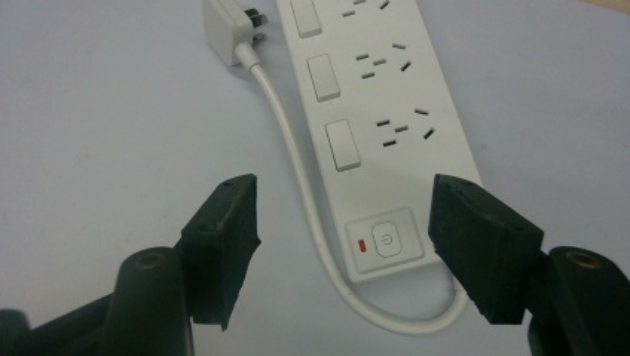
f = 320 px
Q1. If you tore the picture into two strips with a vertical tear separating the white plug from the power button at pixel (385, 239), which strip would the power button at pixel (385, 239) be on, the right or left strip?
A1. right

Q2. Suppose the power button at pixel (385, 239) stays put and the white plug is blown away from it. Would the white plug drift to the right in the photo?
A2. no

